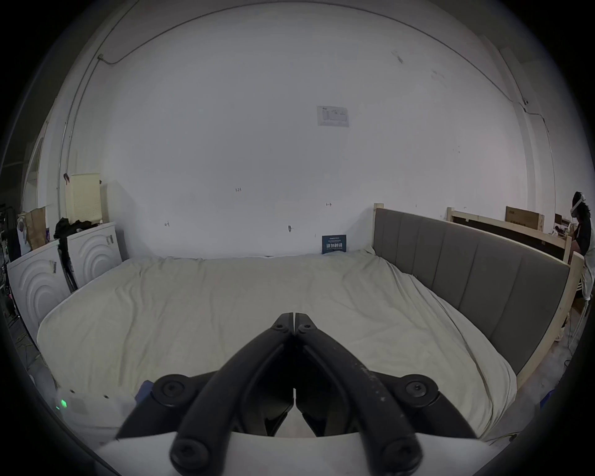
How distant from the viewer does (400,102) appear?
97.0 cm

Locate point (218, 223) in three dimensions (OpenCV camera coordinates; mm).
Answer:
(-559, -108, 1159)

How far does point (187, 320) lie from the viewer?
0.495 meters

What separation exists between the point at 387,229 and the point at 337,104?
0.926 m

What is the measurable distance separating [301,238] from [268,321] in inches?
29.36

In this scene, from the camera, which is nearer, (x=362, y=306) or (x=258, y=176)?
(x=362, y=306)

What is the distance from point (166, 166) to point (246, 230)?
2.756 ft

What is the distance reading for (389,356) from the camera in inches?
13.53

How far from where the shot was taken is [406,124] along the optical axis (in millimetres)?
1021

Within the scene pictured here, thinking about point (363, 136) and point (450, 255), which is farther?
point (363, 136)

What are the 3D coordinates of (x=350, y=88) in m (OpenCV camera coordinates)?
(0.392, -1.110, 0.951)

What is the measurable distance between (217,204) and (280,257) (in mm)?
577

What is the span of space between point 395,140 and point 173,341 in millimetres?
1676

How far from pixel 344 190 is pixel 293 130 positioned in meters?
0.540

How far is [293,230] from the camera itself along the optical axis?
1.195 meters

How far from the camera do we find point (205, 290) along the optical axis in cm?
70.1

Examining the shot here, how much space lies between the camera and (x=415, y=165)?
110.5cm

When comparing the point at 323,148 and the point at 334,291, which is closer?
the point at 334,291

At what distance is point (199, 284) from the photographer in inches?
29.72

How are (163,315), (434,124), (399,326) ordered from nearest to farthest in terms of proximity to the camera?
1. (399,326)
2. (163,315)
3. (434,124)

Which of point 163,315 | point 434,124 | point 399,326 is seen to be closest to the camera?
point 399,326

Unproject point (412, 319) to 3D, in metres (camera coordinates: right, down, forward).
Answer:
(0.362, 0.252, 0.438)

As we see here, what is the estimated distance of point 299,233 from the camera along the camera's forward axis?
1.200 meters
